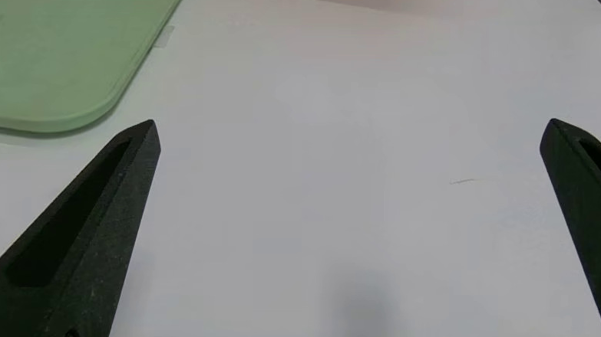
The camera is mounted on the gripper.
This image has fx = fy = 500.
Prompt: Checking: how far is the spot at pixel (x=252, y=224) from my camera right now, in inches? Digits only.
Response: 9.2

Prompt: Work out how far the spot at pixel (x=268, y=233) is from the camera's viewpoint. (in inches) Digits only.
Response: 9.1

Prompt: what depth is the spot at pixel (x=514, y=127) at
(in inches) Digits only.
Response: 12.6

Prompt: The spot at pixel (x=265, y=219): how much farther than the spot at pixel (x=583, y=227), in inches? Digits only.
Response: 5.5

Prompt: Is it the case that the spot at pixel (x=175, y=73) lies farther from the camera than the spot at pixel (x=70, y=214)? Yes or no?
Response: yes

